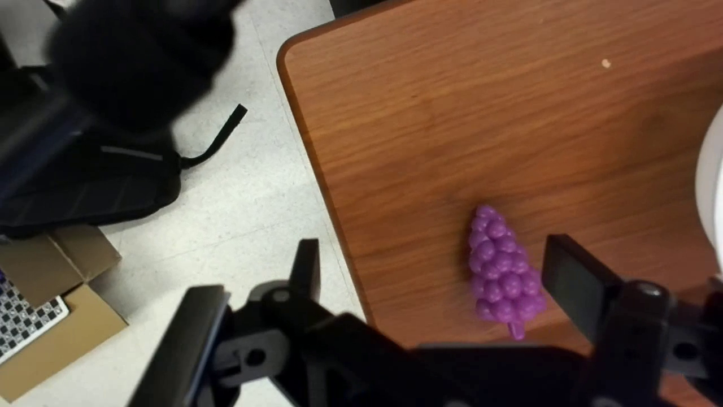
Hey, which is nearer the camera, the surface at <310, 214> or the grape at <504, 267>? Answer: the grape at <504, 267>
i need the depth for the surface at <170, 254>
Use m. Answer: 1.058 m
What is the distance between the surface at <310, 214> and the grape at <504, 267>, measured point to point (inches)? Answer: 31.6 in
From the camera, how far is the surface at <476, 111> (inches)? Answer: 10.1 in
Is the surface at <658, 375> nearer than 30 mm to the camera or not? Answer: no
